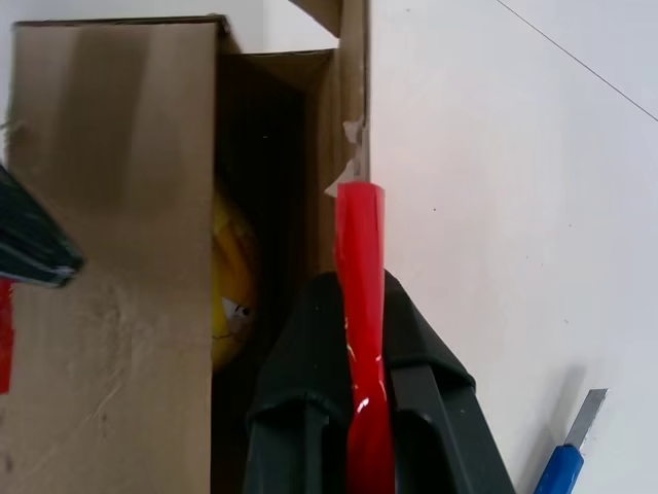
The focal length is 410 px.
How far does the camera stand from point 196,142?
101mm

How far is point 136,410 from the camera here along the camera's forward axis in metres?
0.098

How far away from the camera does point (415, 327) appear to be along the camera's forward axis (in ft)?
0.214

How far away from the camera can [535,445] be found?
0.212m

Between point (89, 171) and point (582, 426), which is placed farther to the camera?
point (582, 426)

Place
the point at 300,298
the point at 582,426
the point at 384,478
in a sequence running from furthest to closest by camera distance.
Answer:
the point at 582,426, the point at 300,298, the point at 384,478

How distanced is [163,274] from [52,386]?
40 millimetres

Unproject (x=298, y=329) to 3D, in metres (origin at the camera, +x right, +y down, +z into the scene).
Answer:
(-0.004, 0.014, 0.066)

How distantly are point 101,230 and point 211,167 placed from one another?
0.030m

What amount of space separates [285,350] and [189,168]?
5.8cm

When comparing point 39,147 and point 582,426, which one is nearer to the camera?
point 39,147

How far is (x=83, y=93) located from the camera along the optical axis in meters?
0.100

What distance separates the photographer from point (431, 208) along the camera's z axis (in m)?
0.222

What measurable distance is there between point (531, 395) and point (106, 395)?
209 millimetres

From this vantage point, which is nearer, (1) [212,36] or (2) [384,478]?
(2) [384,478]

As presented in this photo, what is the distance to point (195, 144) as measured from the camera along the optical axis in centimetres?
10.1

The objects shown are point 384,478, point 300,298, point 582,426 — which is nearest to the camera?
point 384,478

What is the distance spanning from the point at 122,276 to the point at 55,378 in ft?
0.104

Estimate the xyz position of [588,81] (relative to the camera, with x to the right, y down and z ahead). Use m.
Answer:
(0.164, -0.101, 0.244)

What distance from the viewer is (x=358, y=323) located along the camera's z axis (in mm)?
62

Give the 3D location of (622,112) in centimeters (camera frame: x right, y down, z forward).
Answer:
(18.4, -8.2, 24.3)

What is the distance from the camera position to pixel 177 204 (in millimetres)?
99

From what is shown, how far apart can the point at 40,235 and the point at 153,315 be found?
0.095 ft
